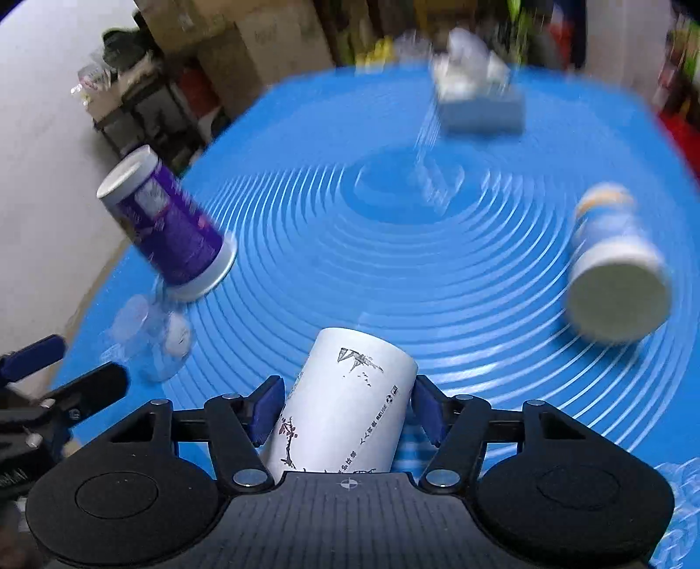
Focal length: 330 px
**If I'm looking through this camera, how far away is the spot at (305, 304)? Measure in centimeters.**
22.9cm.

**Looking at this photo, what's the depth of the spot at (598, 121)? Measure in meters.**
0.270m.

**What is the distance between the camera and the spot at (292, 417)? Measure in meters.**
0.117m.

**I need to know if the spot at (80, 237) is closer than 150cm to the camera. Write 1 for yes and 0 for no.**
1

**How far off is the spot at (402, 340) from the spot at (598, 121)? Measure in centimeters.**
38.5cm.

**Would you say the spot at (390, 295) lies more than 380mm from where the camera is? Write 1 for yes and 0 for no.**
0

